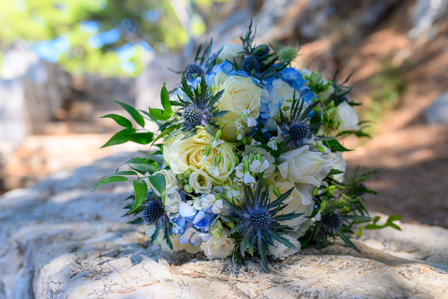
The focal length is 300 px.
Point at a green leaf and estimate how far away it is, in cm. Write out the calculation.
Location: (110, 180)
Opposite edges: (92, 186), (125, 176)
Apparent size = √((125 − 92)² + (186 − 176)²) = 34 px
True size ≈ 3.2 cm
Depth = focal length × true size ÷ apparent size = 300 × 3.2 ÷ 34 = 28.2 cm
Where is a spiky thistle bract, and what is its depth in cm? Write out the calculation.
Location: (259, 223)
Opposite edges: (243, 262), (267, 189)
Apparent size = √((267 − 243)² + (262 − 189)²) = 77 px
True size ≈ 7.6 cm
Depth = focal length × true size ÷ apparent size = 300 × 7.6 ÷ 77 = 29.6 cm
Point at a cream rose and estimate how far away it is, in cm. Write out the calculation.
Location: (195, 153)
Opposite edges: (163, 147), (234, 164)
Apparent size = √((234 − 163)² + (164 − 147)²) = 73 px
True size ≈ 7.7 cm
Depth = focal length × true size ÷ apparent size = 300 × 7.7 ÷ 73 = 31.6 cm
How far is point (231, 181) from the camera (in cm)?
31.3
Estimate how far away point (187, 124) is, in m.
0.323
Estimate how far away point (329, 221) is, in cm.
35.2
